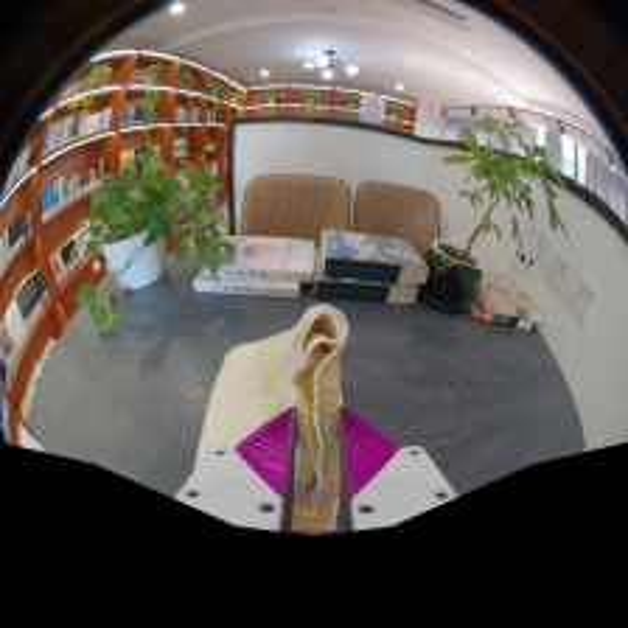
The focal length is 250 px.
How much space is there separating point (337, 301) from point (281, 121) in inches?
49.30

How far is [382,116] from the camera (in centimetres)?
106.5

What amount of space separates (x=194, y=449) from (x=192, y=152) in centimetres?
328.5

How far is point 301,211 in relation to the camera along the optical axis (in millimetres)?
876

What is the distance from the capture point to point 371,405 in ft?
0.987

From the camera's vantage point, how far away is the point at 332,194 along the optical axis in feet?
2.766

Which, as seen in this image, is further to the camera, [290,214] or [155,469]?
[290,214]

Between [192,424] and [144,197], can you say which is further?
[144,197]

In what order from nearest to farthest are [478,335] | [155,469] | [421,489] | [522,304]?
[421,489], [155,469], [478,335], [522,304]

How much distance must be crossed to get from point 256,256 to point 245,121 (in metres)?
1.187

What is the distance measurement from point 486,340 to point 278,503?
502mm

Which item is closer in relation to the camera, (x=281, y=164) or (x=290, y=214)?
(x=290, y=214)

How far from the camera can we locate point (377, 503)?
0.062m

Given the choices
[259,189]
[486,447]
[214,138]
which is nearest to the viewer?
[486,447]

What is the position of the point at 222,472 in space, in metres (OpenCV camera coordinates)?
(-0.037, 0.064, 0.078)

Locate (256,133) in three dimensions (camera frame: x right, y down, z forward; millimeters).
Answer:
(-337, -1045, 1107)

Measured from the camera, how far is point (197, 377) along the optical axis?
309mm

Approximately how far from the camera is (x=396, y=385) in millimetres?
326

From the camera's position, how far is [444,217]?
1066mm

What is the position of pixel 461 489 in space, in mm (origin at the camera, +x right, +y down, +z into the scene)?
(182, 219, 198)

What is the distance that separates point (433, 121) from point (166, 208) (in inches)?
196.12

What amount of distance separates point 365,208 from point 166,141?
7.043 feet

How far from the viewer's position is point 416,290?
463 millimetres
